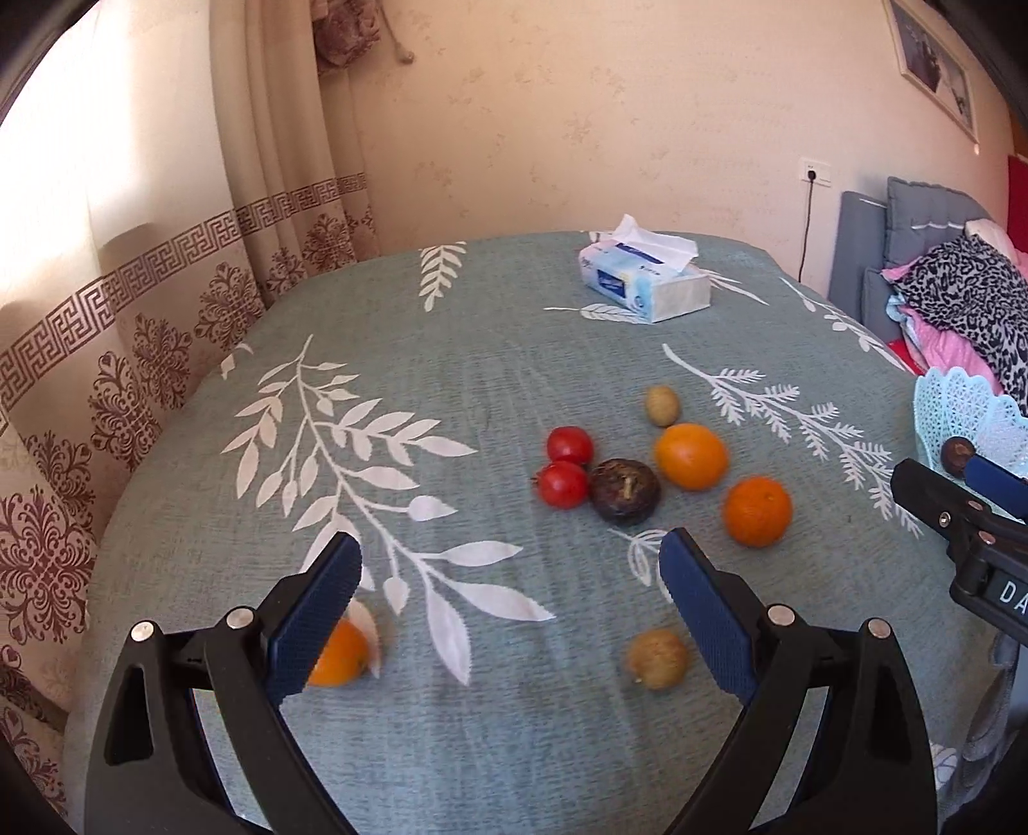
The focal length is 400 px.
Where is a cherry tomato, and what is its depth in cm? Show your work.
Pixel: (562, 482)
Edges: (539, 494), (586, 475)
Apparent size = √((586 − 539)² + (494 − 475)²) = 51 px
True size ≈ 2.7 cm
Distance = focal length × true size ÷ apparent size = 400 × 2.7 ÷ 51 = 21.2 cm
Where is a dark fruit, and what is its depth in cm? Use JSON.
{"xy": [622, 485], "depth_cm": 19.7}
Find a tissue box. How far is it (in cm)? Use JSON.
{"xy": [658, 291], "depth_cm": 33.9}
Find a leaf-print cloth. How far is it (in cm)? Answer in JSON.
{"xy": [501, 714], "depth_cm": 13.4}
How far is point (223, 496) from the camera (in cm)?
22.9
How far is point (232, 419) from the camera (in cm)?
29.1
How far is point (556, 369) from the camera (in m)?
0.313
